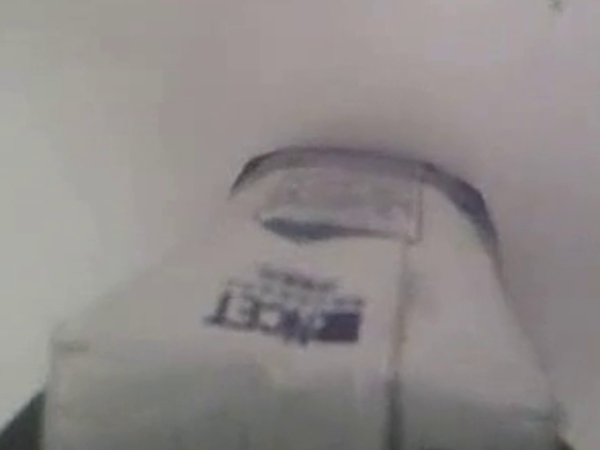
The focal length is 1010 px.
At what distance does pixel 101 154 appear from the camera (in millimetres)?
188

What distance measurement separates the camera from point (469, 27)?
0.554 feet

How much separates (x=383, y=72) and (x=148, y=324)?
99 millimetres

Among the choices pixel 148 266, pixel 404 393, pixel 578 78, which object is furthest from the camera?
pixel 148 266

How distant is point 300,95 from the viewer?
17.8cm

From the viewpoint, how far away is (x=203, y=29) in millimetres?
179

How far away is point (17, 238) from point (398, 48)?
8.2 cm

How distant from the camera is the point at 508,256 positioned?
175 mm

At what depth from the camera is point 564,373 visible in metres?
0.177

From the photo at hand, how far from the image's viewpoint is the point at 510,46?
0.168 metres

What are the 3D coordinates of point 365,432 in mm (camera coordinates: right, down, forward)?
(5, 16, 79)

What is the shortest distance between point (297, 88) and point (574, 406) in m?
0.074

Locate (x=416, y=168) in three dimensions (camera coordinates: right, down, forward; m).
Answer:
(0.020, -0.010, 0.174)

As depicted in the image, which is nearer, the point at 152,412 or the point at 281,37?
the point at 152,412

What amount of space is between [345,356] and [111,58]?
117mm

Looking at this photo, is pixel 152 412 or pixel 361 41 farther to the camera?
pixel 361 41

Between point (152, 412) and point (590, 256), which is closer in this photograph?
point (152, 412)

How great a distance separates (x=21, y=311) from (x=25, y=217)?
19 millimetres

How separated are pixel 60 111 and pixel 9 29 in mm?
18

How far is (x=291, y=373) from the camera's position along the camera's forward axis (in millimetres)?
79

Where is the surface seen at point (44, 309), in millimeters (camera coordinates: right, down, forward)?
(-50, 17, 198)

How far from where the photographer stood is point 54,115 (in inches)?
7.43

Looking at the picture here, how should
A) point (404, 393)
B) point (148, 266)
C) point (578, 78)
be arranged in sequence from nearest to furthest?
point (404, 393), point (578, 78), point (148, 266)
